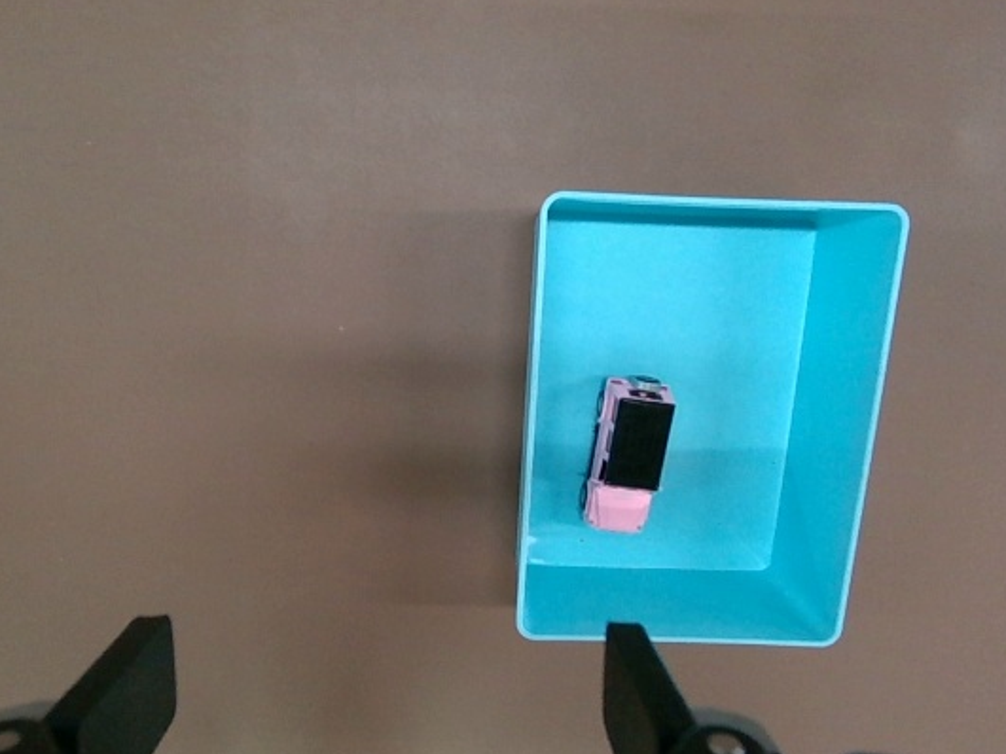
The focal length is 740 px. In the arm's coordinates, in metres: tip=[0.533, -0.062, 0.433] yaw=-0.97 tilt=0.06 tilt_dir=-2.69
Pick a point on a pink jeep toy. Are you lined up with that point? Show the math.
Pink jeep toy: pixel (629, 453)
Going straight down, the gripper lands at: (430, 351)
Gap right in the image ≈ 0.150 m
Gap up in the image ≈ -0.070 m
Image right, in the arm's axes = (cos(yaw), sin(yaw)) = (cos(-0.97), sin(-0.97)) = (0.565, -0.825)
Image up, in the arm's axes = (-sin(yaw), cos(yaw)) = (0.825, 0.565)
Move = gap right * image right + gap up * image up = 0.150 * (0.565, -0.825) + (-0.070) * (0.825, 0.565) = (0.027, -0.163) m
New position = tip + move = (0.533, -0.062) + (0.027, -0.163) = (0.560, -0.225) m
Length of the move = sqrt(0.027^2 + (-0.163)^2) = 0.165 m
Lined up (within 0.02 m)? 0.165 >= 0.02, so no
